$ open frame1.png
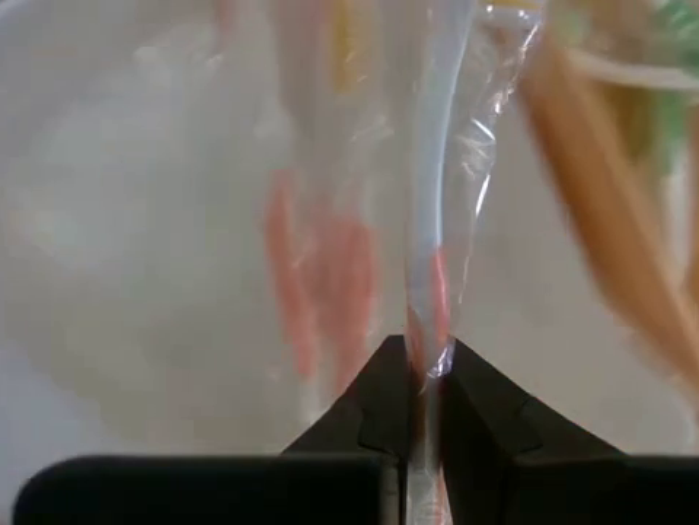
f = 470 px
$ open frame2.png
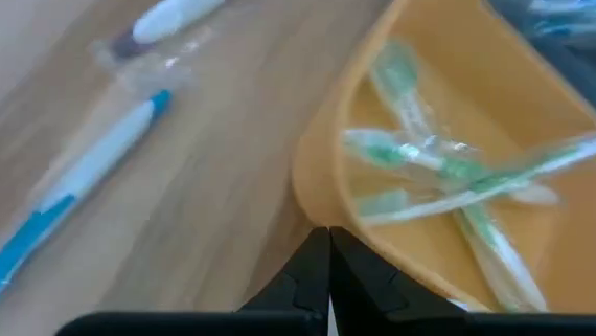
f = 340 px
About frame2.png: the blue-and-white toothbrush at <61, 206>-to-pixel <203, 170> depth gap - 1 inch
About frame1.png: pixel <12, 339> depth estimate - 6 inches
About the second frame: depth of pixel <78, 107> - 6 inches
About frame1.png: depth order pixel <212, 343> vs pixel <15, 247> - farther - Pixel <212, 343>
